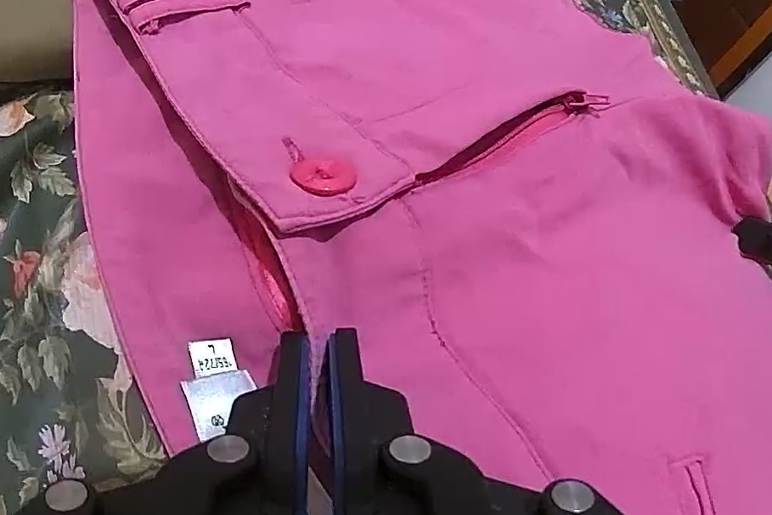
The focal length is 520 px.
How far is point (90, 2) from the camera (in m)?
0.187
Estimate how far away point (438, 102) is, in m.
0.182
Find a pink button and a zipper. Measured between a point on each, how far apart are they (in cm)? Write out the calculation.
Pink button: at (319, 177), depth ≈ 13.8 cm
Zipper: at (541, 119), depth ≈ 18.3 cm
Difference in the image plane ≈ 8.8 cm
Depth difference = 18.3 − 13.8 = 4.5 cm
Total distance = √(difference in the image plane² + depth difference²) = √(8.8² + 4.5²) = 9.9 cm
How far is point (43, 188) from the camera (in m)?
0.174
